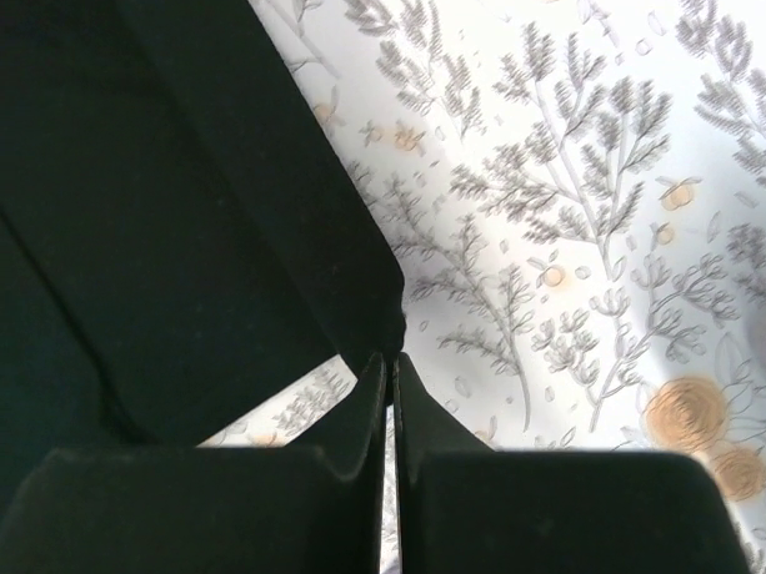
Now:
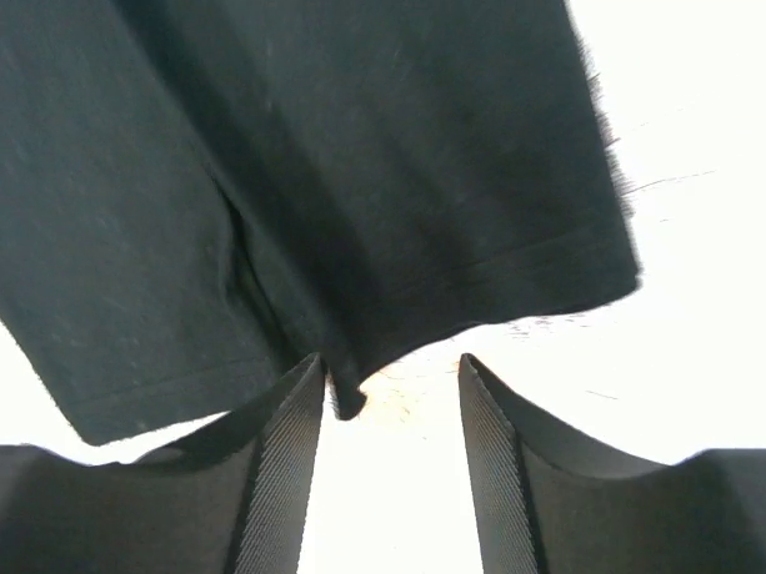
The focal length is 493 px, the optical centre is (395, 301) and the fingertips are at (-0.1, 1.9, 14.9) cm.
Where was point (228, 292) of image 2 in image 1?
[100, 421]
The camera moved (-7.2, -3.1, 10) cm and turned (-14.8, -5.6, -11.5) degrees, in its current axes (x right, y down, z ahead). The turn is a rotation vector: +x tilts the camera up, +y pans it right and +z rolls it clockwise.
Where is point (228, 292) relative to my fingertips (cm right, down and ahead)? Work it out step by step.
In image 1: (100, 421)
Lens distortion: too large to triangulate
Depth: about 16.9 cm
Right of the camera = (x - centre x) * depth / focal length = (228 - 395) * 16.9 / 493 = -5.7 cm
Down from the camera = (y - centre y) * depth / focal length = (292 - 301) * 16.9 / 493 = -0.3 cm
From the fingertips = (right, down, depth) - fingertips = (-5.7, -0.3, 16.9) - (-0.1, 1.9, 14.9) = (-5.6, -2.2, 2.0) cm
Would the fingertips close on that exact spot? no
